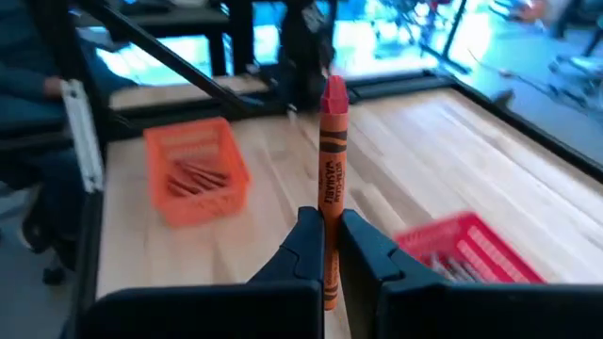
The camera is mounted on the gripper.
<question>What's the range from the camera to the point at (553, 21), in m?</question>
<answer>4.155</answer>
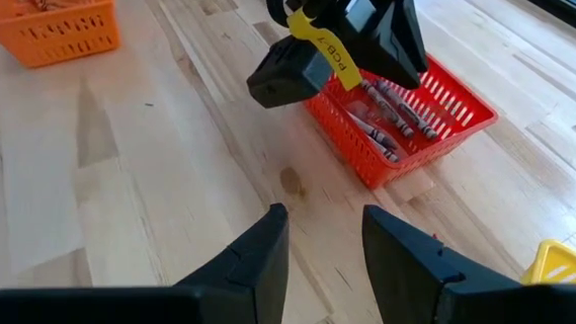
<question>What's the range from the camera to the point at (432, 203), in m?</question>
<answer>0.265</answer>
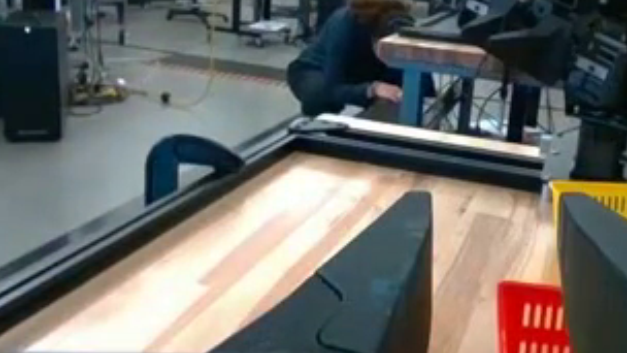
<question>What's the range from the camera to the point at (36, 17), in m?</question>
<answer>3.686</answer>
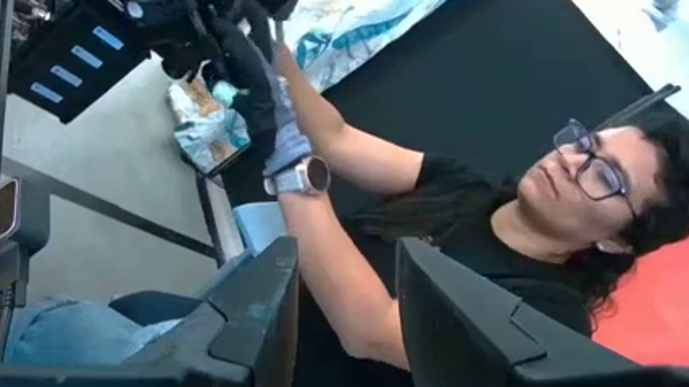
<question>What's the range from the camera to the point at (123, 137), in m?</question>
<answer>2.149</answer>
